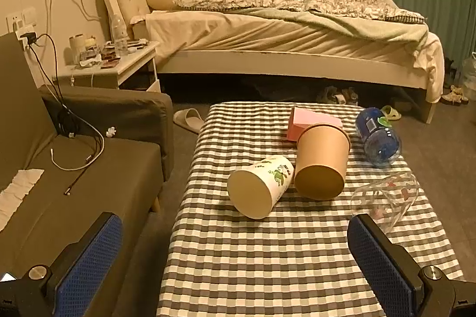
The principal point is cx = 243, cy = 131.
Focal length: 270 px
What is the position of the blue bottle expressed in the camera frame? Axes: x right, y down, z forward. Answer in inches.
[9.8, 0.2, 16.4]
